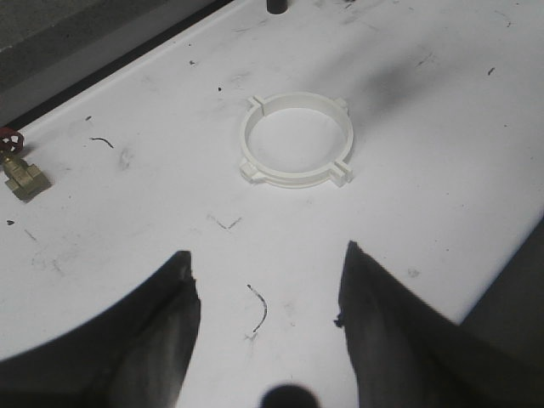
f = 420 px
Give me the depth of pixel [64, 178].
Looking through the camera, pixel [64, 178] is about 454 millimeters away.
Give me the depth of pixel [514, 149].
Looking through the camera, pixel [514, 149] is about 444 millimeters away.
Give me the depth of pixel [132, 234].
Looking through the camera, pixel [132, 234] is about 414 millimeters away.
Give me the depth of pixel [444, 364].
Looking through the camera, pixel [444, 364] is about 66 millimeters away.
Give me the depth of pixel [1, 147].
Looking through the camera, pixel [1, 147] is about 442 millimeters away.
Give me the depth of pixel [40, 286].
Looking through the camera, pixel [40, 286] is about 390 millimeters away.
